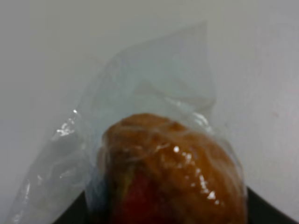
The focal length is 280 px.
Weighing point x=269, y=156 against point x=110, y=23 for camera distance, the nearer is point x=269, y=156.
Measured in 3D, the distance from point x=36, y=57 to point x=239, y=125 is 5 inches.
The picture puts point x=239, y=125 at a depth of 6 inches.
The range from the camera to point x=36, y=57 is 7 inches.
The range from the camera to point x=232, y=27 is 7 inches.
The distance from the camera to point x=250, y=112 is 6 inches.
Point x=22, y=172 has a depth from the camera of 6 inches.
